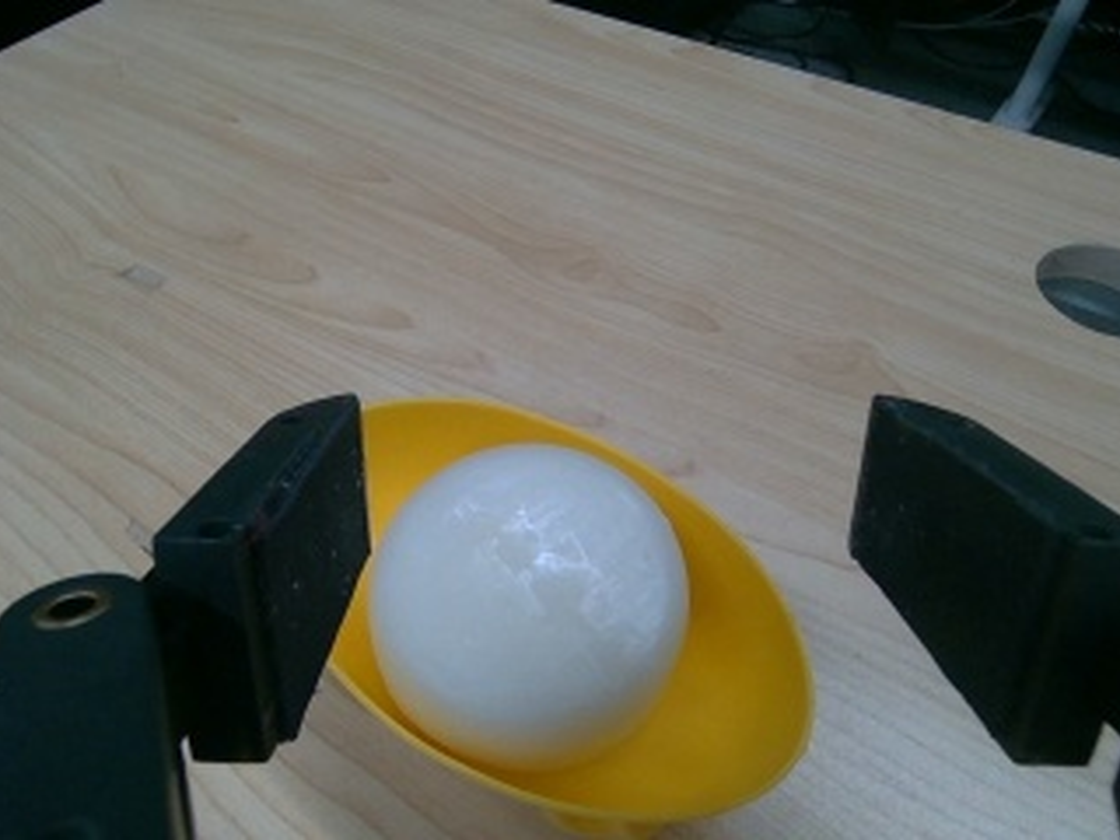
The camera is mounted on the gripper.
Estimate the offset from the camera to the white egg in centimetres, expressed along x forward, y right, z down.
(14.4, -0.3, 3.1)
